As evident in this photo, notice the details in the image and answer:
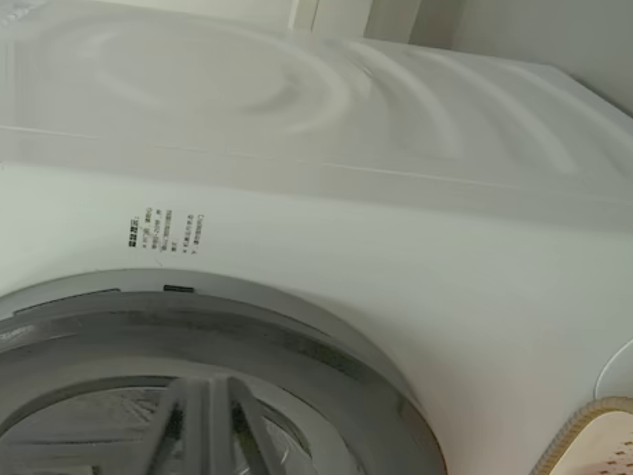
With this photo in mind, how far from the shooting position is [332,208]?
0.46 m

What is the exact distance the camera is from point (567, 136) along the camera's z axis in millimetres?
680

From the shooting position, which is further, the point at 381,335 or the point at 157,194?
the point at 381,335

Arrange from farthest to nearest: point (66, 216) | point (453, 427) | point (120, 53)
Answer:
point (120, 53), point (453, 427), point (66, 216)

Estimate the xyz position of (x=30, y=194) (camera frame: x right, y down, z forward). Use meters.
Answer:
(-0.183, -0.029, 0.417)

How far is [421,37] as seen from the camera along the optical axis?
1.26 meters

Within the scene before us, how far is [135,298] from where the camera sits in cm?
42.8

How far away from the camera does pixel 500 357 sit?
1.789 feet

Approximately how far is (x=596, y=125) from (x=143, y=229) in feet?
1.61

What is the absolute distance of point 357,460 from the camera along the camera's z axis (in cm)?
52.9

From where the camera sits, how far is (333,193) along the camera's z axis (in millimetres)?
463

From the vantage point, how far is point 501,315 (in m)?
0.53

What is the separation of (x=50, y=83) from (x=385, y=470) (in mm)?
412

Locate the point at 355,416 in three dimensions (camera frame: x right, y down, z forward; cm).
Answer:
(2.7, 12.9, 49.1)

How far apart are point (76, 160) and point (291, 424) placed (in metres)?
0.25

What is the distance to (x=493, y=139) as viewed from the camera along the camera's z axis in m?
0.62

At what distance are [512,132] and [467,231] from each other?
202 mm

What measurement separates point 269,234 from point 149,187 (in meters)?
0.09

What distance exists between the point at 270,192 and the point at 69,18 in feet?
1.40

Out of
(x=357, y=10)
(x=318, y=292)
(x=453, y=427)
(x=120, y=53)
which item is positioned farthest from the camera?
(x=357, y=10)

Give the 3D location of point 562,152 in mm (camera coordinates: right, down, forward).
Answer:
(199, -68, 629)

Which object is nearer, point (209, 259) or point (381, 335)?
point (209, 259)

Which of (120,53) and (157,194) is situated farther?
(120,53)
